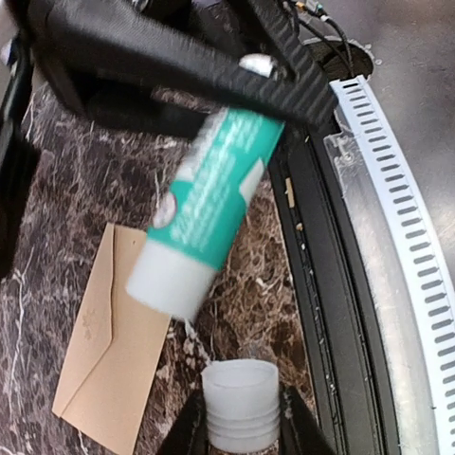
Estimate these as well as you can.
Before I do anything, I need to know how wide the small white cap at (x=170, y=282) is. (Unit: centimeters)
2.0 centimeters
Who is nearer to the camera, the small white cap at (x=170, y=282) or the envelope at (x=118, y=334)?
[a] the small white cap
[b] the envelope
a
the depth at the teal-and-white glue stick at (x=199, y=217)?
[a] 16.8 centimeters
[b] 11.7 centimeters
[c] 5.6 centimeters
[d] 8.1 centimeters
d
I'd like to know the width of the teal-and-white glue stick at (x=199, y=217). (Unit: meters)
0.021 meters
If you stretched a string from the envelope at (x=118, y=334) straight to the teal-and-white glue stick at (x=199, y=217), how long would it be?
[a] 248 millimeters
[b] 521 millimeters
a
